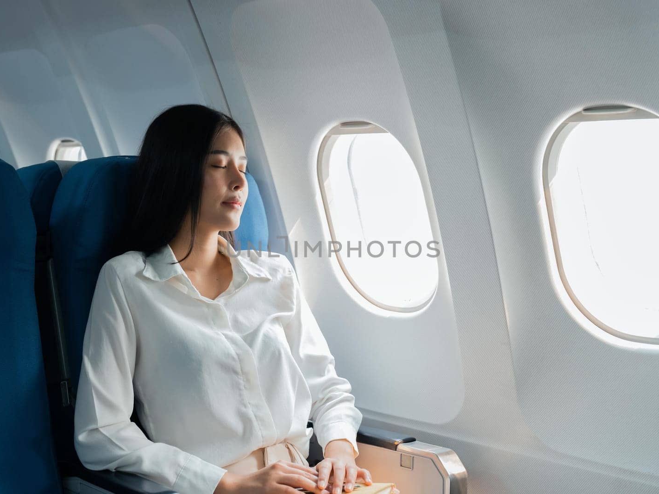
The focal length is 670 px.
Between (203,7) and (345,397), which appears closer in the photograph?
(345,397)

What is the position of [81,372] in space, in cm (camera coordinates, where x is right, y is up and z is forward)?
(-69, -35, 186)

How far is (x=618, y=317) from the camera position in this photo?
2.52 meters

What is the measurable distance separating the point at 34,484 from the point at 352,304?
1.64 metres

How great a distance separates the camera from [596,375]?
96.7 inches

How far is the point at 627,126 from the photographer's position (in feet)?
7.86

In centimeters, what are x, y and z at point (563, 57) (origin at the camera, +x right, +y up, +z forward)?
(75, 61, 214)

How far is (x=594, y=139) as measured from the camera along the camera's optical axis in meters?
2.49

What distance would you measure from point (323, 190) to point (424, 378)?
993 millimetres

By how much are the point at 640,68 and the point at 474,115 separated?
0.60m

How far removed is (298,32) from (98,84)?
1855 millimetres

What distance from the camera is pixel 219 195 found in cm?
215

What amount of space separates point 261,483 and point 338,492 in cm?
24

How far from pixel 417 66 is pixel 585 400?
139 cm

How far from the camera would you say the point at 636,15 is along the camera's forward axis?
1.91 m

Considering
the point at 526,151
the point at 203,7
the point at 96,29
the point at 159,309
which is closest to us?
the point at 159,309

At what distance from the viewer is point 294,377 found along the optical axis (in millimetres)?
2221

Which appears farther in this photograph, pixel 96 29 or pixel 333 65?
pixel 96 29

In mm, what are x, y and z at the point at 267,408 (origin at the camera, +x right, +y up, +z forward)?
(-192, -504, 2077)

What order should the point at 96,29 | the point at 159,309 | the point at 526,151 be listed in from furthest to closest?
1. the point at 96,29
2. the point at 526,151
3. the point at 159,309

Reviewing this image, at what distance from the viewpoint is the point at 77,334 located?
6.72 feet

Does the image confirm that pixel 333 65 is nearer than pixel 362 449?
No

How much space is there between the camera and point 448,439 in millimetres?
2805
